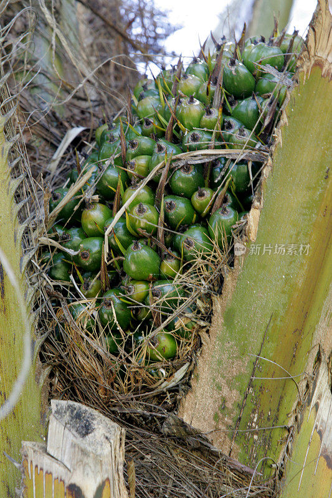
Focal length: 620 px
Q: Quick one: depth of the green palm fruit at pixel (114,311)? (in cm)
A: 61.1cm
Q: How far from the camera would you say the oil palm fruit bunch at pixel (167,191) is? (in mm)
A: 663mm
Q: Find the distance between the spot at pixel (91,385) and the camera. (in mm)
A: 618mm
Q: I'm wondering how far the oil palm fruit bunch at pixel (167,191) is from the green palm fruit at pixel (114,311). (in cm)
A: 14.5cm
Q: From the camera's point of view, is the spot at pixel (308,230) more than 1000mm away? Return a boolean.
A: false
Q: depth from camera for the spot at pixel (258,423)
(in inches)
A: 22.4in
